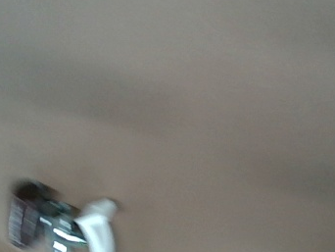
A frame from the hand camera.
Question: how far away is the surface at (255,59) from the camera in this shot
In metres, please.
Answer: About 0.275 metres.

Question: Tell me the distance from the viewpoint to the surface at (71,128). In metres, please.
Answer: Its depth is about 0.327 metres.

Question: Please estimate how far the surface at (74,133) lies from the surface at (255,59). In metres, please.
Answer: Approximately 0.162 metres.

Question: How much distance separates the camera from the surface at (117,89) (metres)?
Answer: Around 0.305 metres.

Question: From the camera, how far is the surface at (93,49) (metres)?
Answer: Estimated at 0.295 metres.

Question: Depth of the surface at (74,133) from the viewer (metres)?
Answer: Roughly 0.328 metres.

Question: What is the distance between the camera and the surface at (156,206) (metres)?
Answer: I'd say 0.344 metres.

Question: So how far away from us is the surface at (309,167) in this picture (metres)?
Answer: I'd estimate 0.300 metres.

